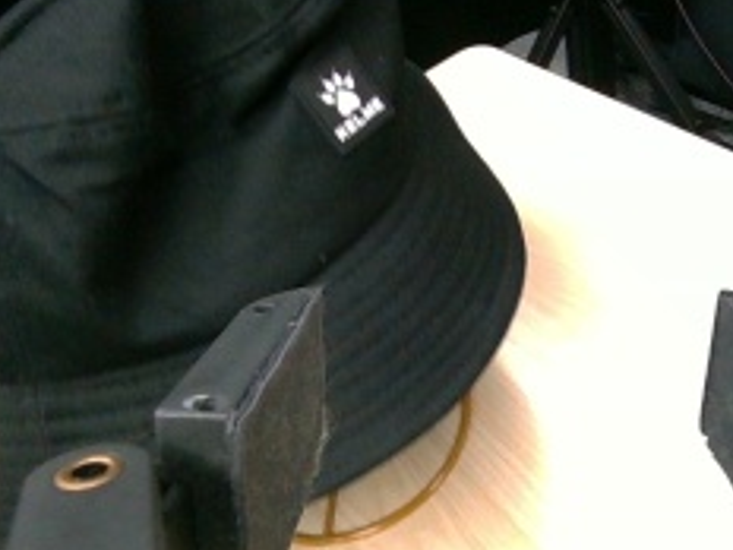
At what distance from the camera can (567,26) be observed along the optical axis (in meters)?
1.56

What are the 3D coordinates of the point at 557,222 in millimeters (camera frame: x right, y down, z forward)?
(137, -37, 478)

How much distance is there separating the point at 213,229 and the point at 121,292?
0.04 m

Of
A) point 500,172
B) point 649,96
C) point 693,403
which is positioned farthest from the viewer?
point 649,96

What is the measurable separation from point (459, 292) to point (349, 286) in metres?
0.04

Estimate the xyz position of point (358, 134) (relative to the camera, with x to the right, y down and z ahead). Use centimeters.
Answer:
(-0.2, -5.1, 25.4)

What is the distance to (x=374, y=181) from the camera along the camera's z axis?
0.26m

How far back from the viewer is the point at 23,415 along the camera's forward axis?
0.25 meters

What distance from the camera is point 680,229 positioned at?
438 mm

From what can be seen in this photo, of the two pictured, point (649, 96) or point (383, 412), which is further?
point (649, 96)

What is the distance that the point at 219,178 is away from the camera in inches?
9.62

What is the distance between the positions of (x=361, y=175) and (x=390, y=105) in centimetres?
3.0

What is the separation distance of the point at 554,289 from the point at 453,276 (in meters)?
0.20

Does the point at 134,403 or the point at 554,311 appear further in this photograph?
the point at 554,311

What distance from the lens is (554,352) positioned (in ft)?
1.34

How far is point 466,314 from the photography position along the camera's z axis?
0.26m

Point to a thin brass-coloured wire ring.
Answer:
(402,501)

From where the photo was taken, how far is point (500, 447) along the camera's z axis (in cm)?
37.9
